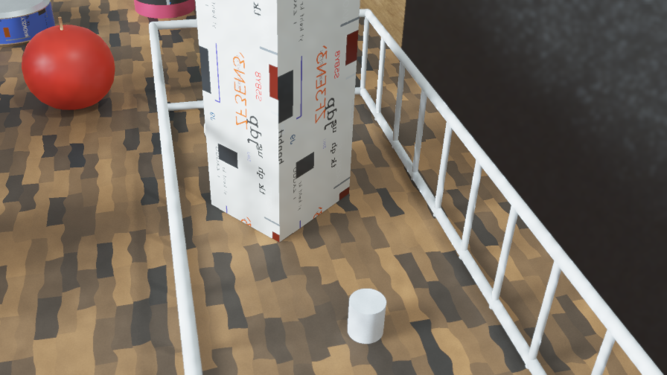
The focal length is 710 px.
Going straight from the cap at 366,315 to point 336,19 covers 0.174m.
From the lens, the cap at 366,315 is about 0.381m away.
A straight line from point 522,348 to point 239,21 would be 0.239m long.
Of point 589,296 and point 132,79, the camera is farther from point 132,79.
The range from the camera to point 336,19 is 0.419m.
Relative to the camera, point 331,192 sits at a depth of 0.492m.
